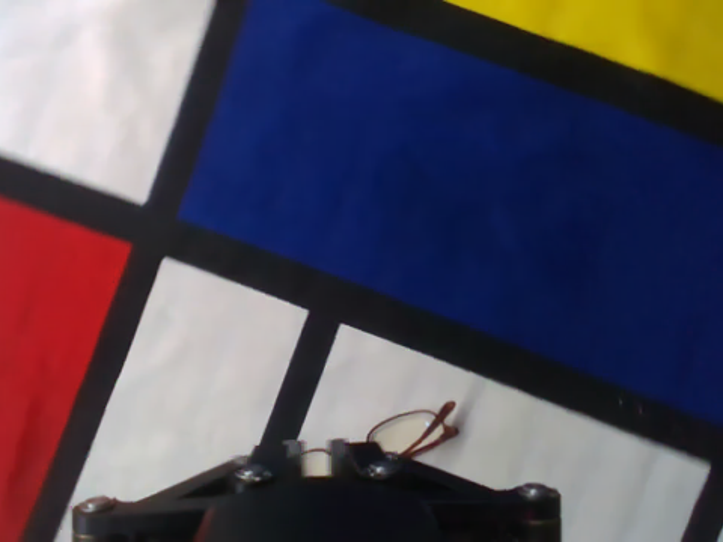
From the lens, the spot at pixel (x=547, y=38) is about 43 centimetres away.
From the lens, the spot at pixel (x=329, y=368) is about 43 centimetres away.
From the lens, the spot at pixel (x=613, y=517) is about 43 centimetres away.
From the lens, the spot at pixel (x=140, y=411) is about 42 centimetres away.
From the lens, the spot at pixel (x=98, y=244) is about 42 centimetres away.
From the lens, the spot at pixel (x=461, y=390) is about 43 centimetres away.
